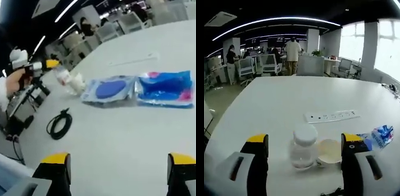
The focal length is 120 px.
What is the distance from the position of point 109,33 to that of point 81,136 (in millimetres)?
3067

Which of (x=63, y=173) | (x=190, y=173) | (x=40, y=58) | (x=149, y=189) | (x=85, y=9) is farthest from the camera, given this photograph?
(x=40, y=58)

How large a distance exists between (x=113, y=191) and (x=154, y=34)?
766 millimetres

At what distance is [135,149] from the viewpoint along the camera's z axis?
184 millimetres

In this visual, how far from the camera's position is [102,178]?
0.578 ft

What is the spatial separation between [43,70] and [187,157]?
462 mm

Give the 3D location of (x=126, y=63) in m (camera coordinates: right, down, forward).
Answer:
(0.115, -0.143, 0.458)

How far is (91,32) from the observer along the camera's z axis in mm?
3339

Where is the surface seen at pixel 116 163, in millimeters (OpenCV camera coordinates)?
(29, 117, 185)

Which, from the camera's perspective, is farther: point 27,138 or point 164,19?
point 164,19

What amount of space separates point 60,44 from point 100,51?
188.16 inches

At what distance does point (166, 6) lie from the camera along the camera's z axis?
92.7 cm

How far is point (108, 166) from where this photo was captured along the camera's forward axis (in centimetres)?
19.0

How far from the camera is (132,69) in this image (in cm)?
39.2

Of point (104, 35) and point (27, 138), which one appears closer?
point (27, 138)

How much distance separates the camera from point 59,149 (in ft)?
1.014

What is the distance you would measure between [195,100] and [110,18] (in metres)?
3.512

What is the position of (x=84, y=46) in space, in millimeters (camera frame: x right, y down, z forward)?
(-565, -1971, 4253)

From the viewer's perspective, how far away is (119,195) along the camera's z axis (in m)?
0.137

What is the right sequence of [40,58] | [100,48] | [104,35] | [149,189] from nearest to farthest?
[149,189] → [100,48] → [104,35] → [40,58]

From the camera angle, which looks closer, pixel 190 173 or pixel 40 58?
pixel 190 173

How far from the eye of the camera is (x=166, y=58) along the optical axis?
32.9cm

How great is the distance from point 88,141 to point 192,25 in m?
0.785
